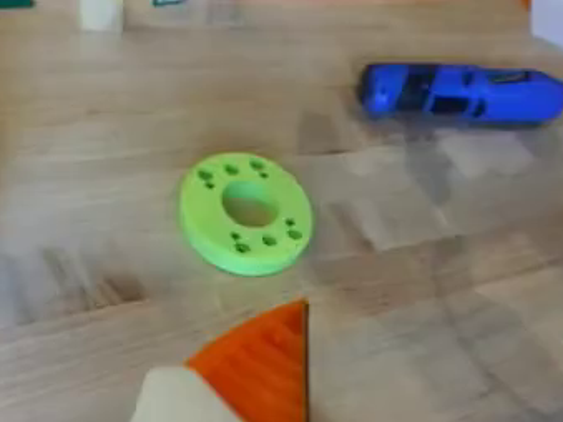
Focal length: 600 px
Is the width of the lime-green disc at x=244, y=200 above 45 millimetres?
Yes
